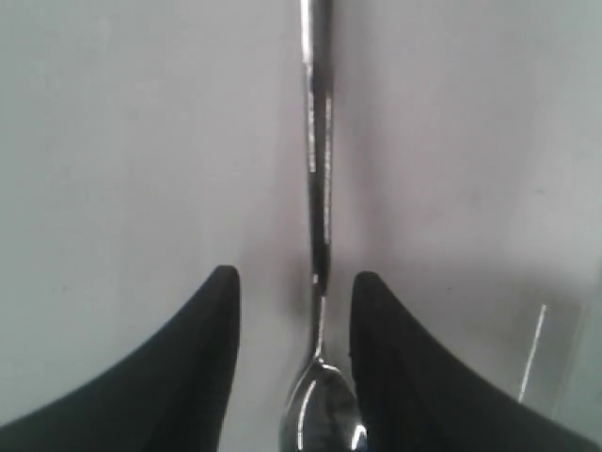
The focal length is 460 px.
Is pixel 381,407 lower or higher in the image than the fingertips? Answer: lower
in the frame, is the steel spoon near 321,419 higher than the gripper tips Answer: no
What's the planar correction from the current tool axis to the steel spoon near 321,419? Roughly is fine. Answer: right 1 cm; down 5 cm
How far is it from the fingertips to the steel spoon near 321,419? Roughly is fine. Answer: roughly 6 cm
